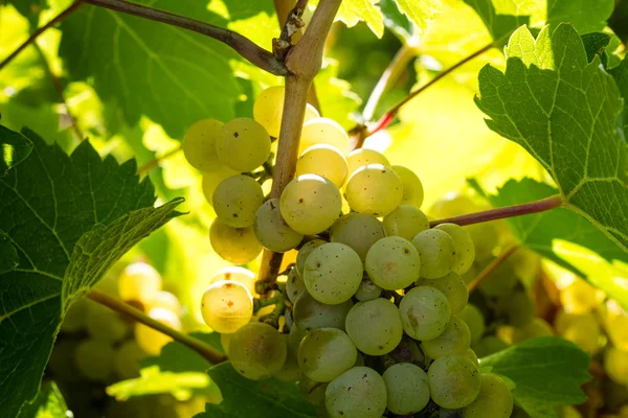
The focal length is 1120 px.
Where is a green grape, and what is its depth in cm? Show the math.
Position in the image: (310, 204)
Opposite edges: (282, 214), (339, 192)
Apparent size = √((339 - 282)² + (214 - 192)²) = 61 px
Real size ≈ 1.4 cm
Distance from the camera = focal length · real size / apparent size = 1120 · 1.4 / 61 = 25.7 cm
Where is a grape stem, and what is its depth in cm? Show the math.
Position in the image: (157, 325)
Opposite edges: (89, 291), (225, 360)
Apparent size = √((225 - 89)² + (360 - 291)²) = 153 px
Real size ≈ 4.1 cm
Distance from the camera = focal length · real size / apparent size = 1120 · 4.1 / 153 = 30.0 cm
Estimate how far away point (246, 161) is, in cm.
26.3
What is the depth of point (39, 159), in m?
0.296
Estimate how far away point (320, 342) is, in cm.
24.3
